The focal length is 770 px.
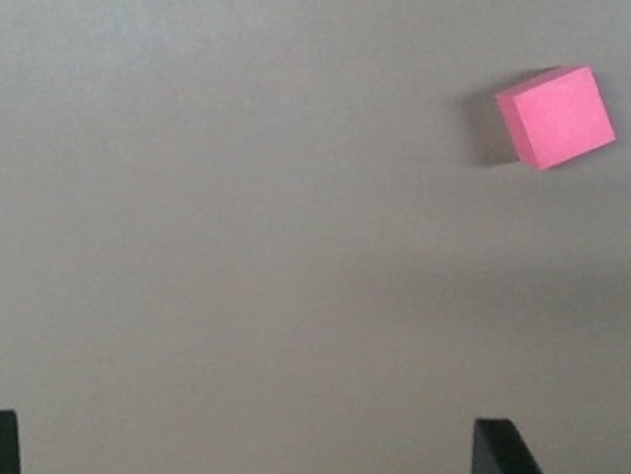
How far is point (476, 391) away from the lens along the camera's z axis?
67.3cm

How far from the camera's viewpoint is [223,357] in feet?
2.204

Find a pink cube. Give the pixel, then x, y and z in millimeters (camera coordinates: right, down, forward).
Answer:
[552, 120], at (174, -86, 567)

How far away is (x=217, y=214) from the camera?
64.5 centimetres

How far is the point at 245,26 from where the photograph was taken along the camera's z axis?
0.611m

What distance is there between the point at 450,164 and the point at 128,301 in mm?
295

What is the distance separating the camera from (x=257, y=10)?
60.8cm

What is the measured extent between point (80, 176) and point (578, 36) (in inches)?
16.61

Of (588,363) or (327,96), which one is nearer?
(327,96)

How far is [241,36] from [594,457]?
46.5 centimetres

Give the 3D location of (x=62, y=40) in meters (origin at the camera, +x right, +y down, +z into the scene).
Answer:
(-0.208, -0.161, 0.617)

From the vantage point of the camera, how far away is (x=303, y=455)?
68.9cm

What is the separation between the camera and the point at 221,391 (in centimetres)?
67.8

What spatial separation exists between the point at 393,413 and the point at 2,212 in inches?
14.76

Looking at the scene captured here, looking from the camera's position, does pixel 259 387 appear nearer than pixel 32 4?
No

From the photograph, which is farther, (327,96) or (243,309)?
(243,309)

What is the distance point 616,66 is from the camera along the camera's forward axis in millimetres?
612

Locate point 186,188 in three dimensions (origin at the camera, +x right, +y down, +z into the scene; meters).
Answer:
(-0.108, -0.041, 0.641)
